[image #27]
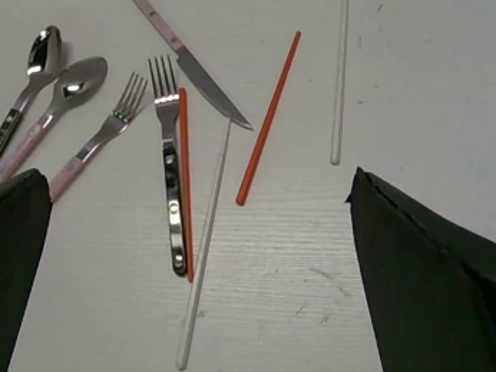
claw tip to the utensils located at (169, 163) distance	370 mm
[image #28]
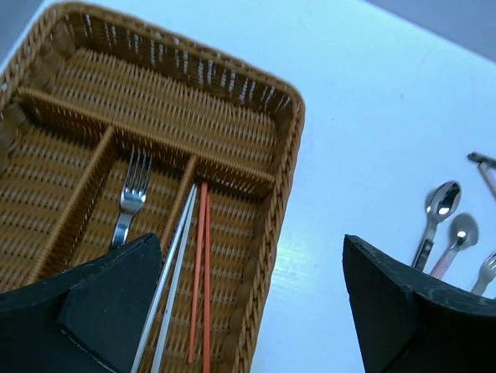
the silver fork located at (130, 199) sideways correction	Left 133 mm
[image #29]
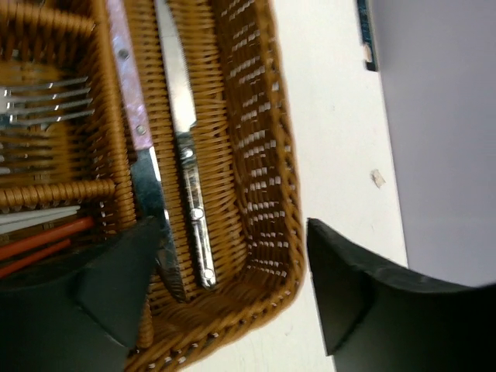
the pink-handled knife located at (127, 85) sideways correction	Left 58 mm
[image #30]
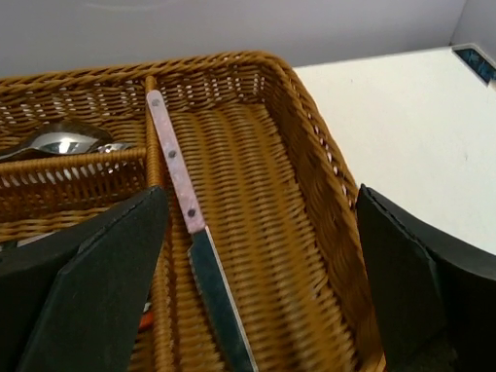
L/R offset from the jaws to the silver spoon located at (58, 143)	Left 183 mm
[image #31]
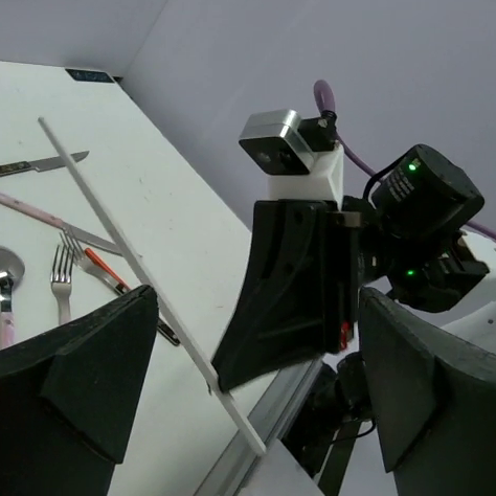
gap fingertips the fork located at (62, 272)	447 mm
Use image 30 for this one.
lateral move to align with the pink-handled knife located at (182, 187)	Left 59 mm
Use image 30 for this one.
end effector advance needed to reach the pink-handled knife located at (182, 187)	63 mm
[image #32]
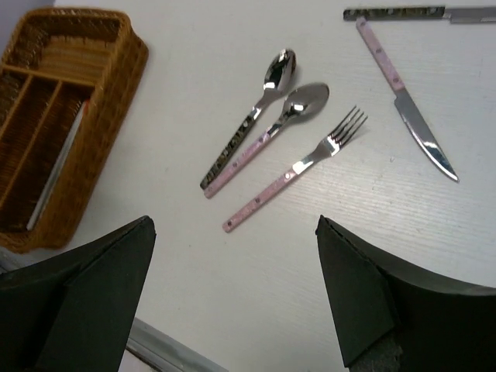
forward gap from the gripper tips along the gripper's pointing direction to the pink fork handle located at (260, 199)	146 mm
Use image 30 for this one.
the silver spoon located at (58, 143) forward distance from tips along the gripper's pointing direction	130 mm
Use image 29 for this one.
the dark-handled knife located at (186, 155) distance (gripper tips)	99 mm
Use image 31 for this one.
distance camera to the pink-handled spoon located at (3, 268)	462 mm
